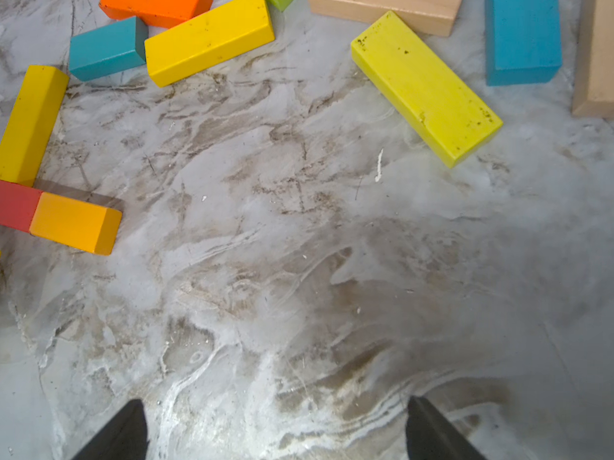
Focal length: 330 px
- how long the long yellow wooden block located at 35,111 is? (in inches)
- 3.5 inches
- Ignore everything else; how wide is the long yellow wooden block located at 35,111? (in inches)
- 1.3 inches
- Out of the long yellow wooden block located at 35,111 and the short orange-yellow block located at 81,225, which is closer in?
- the short orange-yellow block
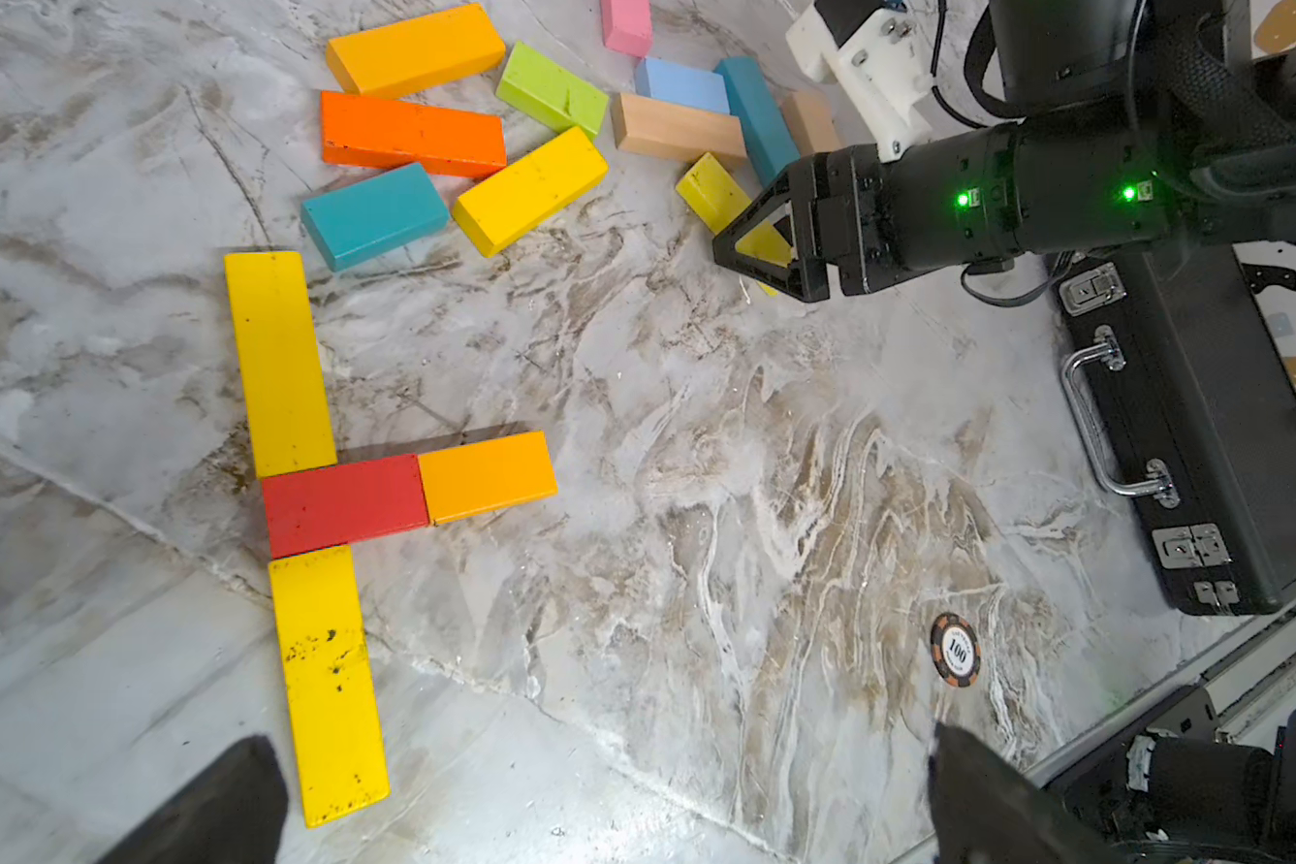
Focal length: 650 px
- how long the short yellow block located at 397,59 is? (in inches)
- 3.6 inches
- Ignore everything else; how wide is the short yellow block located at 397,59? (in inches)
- 1.4 inches
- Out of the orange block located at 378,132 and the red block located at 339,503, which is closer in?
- the red block
